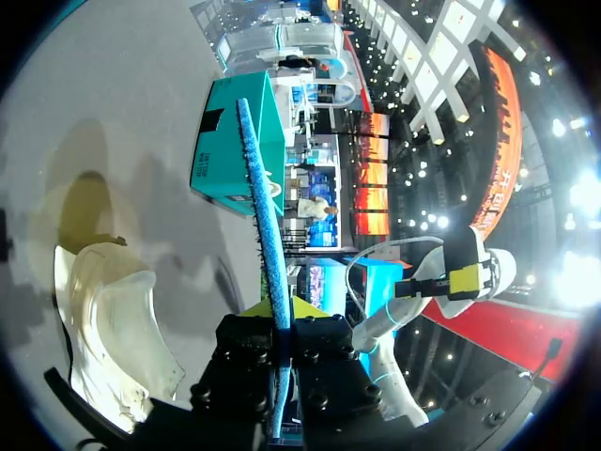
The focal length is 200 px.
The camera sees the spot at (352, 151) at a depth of 632.5 cm.
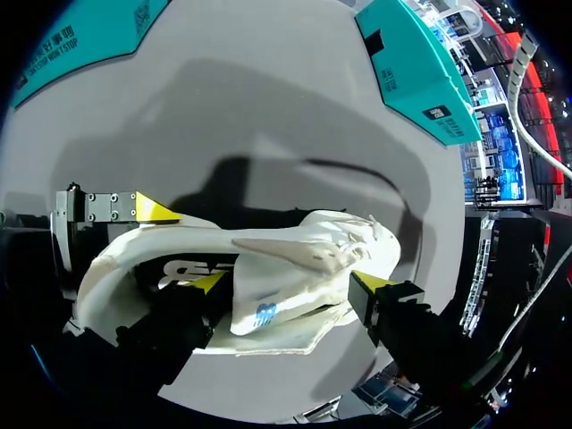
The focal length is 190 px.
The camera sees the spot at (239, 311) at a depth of 8.7 cm.
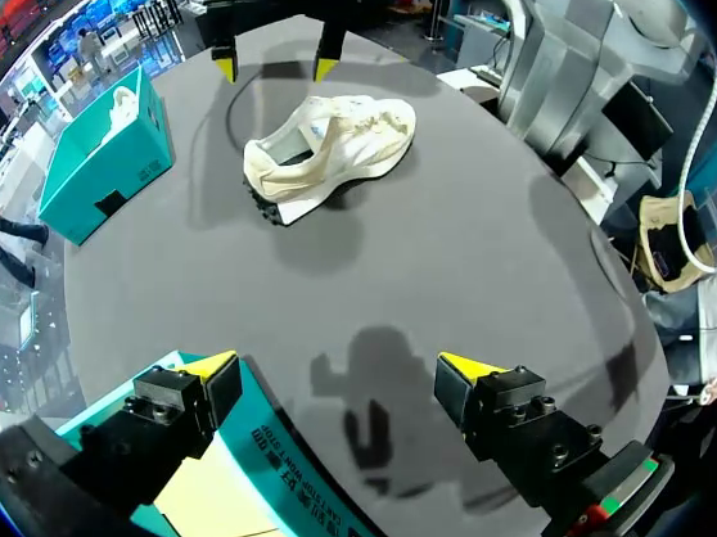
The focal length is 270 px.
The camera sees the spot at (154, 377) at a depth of 6.2 cm.
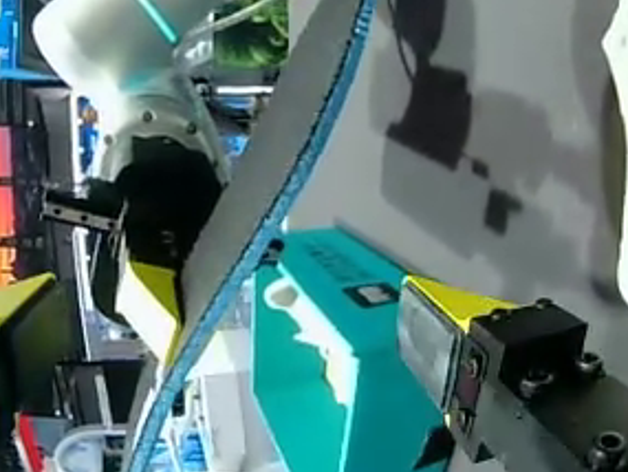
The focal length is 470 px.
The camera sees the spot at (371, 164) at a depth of 63.4 cm.
